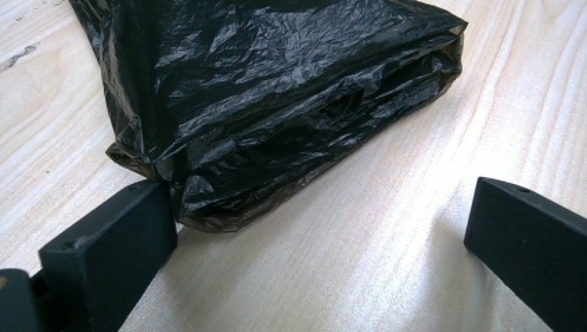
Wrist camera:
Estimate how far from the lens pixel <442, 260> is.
94 millimetres.
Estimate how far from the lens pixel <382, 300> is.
89 millimetres.
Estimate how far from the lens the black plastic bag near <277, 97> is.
77 millimetres.
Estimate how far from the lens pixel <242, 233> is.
99 millimetres.
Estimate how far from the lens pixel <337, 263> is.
94 millimetres.
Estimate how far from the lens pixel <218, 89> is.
77 millimetres.
